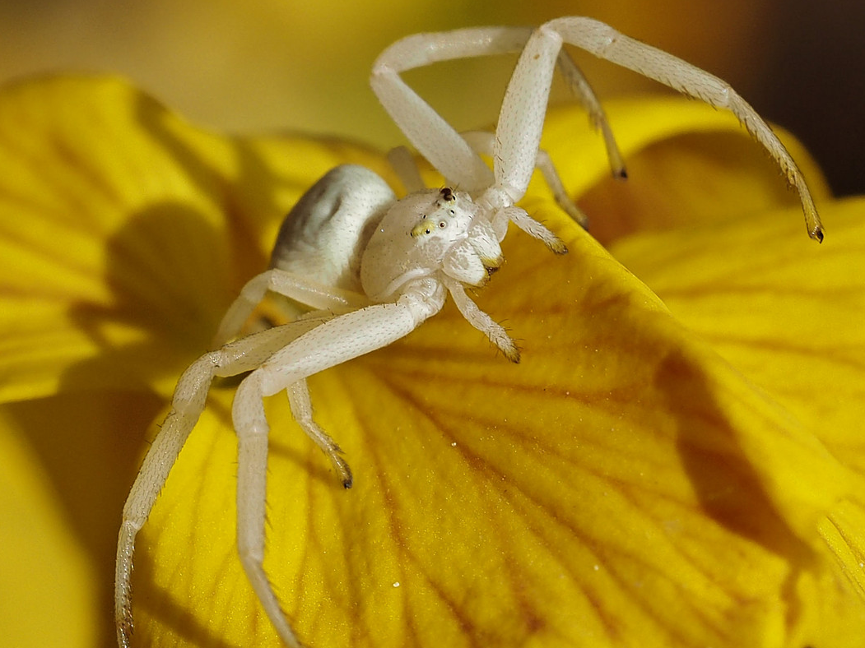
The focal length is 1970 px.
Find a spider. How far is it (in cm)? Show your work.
Position in the image: (395, 262)
Opposite edges: (116, 617), (611, 30)
Size in pixels = √((611 − 116)² + (617 − 30)²) = 768 px
Actual size ≈ 1.8 cm
Depth = focal length × actual size / size in pixels = 1970 × 1.8 / 768 = 4.6 cm
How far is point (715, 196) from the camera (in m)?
0.056
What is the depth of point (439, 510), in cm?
3.8
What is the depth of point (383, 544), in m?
0.038
